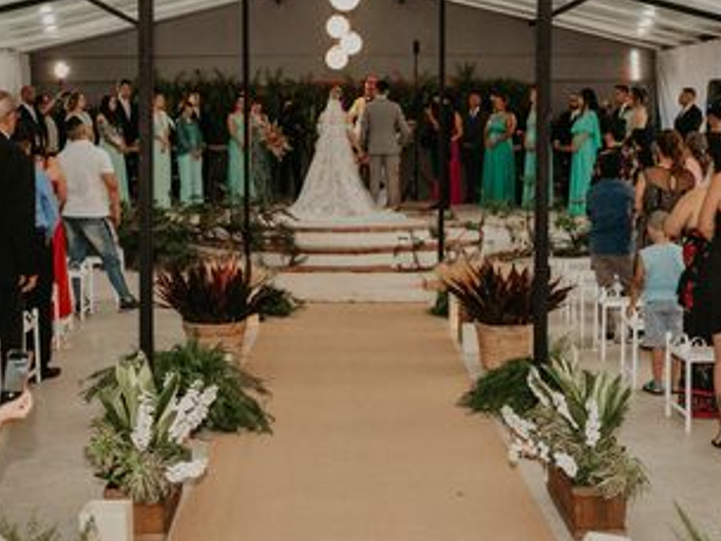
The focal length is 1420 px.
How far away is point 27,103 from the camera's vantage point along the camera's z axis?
53.7 ft

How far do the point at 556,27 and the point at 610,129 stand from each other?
6.11 m

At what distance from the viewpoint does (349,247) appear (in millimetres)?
14828

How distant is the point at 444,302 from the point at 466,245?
3.41 metres

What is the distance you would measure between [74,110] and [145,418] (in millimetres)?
11408

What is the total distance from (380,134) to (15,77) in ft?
27.7

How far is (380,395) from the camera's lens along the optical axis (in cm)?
845

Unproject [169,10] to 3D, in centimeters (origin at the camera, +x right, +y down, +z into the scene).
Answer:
(-316, -431, 2340)

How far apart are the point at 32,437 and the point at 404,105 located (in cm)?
1566

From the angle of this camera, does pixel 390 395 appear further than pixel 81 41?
No

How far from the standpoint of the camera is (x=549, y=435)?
19.1 feet

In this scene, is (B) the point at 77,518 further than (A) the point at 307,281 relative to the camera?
No

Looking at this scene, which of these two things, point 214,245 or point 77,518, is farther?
point 214,245

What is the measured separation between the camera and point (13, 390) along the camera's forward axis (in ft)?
25.6

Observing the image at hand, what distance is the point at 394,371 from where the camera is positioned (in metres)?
9.27

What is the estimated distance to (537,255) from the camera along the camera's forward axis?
730cm

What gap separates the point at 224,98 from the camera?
853 inches

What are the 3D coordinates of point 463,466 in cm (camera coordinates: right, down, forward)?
(48, 92, 666)

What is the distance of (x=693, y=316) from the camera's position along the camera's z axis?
6.66 metres

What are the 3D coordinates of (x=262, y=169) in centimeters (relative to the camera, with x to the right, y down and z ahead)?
(-133, -136, 1911)

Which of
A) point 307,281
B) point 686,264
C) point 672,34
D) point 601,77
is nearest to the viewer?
point 686,264

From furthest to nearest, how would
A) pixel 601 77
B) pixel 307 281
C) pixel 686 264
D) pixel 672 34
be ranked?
pixel 601 77, pixel 672 34, pixel 307 281, pixel 686 264

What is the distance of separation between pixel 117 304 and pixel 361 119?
5.62 metres
